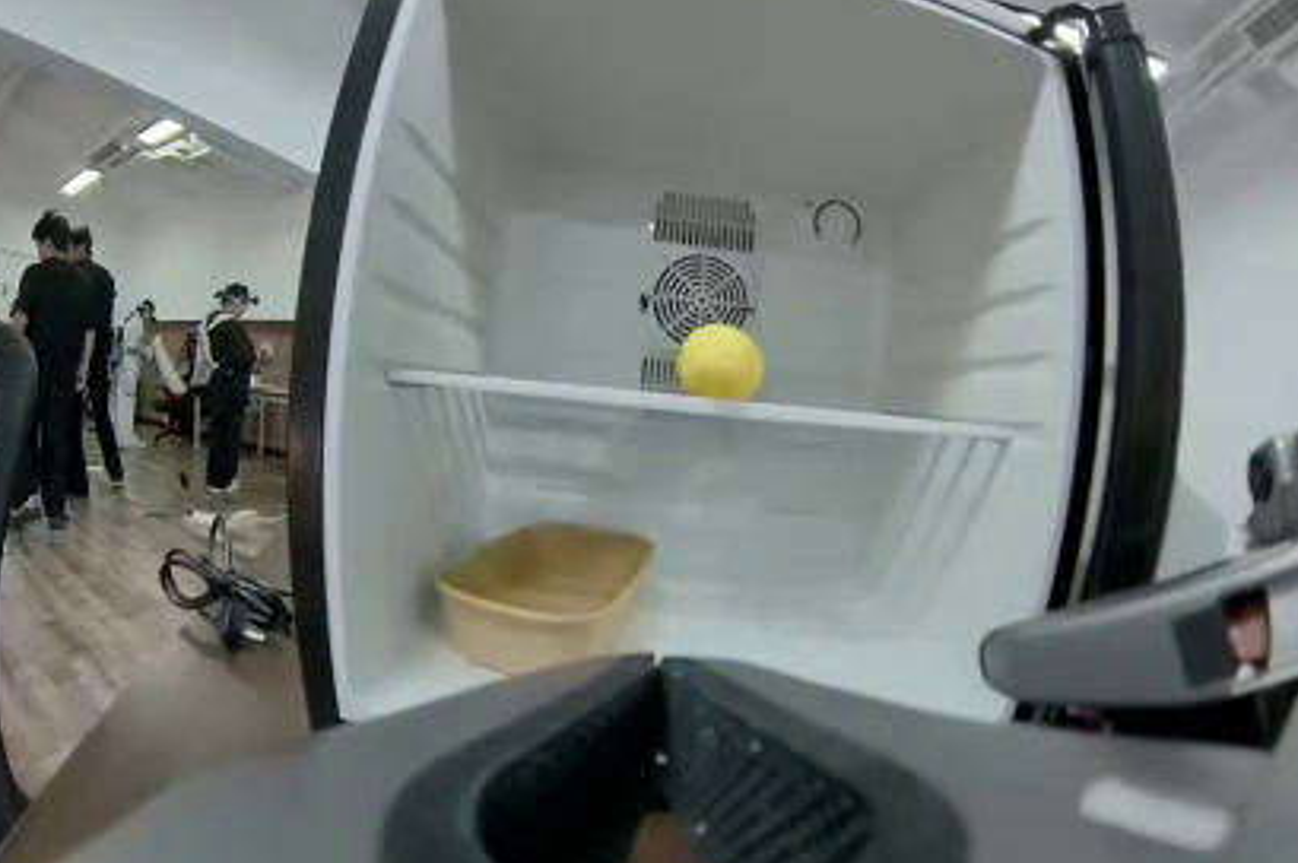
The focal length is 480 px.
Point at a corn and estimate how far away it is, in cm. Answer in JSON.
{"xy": [725, 363], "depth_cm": 25.1}
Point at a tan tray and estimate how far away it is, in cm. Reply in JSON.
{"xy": [544, 588], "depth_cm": 37.6}
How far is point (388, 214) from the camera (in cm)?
21.3
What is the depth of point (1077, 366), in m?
0.212
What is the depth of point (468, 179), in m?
0.295
